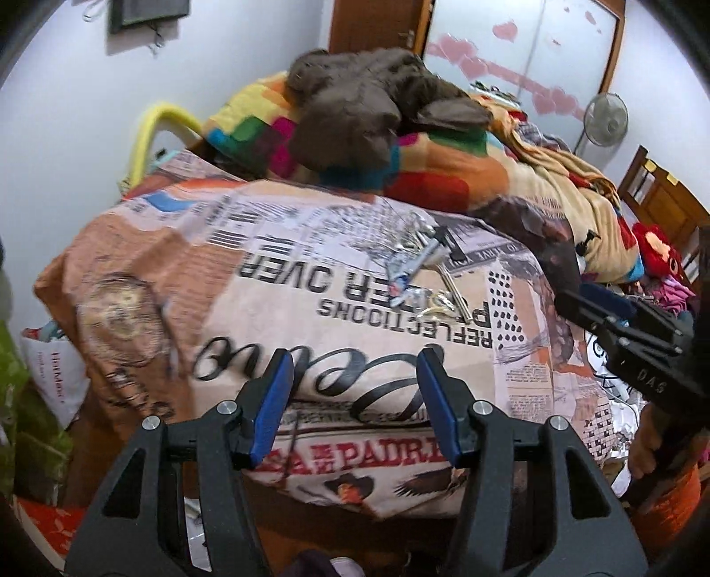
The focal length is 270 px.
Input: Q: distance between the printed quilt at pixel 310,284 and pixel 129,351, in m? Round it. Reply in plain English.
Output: My estimate is 0.25 metres.
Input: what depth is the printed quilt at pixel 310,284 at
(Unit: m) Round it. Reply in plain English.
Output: I'd say 0.33 metres.
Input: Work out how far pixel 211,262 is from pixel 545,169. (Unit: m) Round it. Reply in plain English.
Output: Around 0.82 metres, point to point.
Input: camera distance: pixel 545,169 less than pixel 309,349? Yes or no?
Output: no
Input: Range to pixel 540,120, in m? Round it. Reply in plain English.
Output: 1.50 metres, roughly.
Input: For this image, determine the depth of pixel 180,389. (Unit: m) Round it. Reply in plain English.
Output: Estimated at 0.26 metres.
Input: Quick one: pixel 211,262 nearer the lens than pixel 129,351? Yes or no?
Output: no
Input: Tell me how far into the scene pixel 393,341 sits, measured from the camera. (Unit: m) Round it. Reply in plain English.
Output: It's roughly 0.29 metres from the lens.
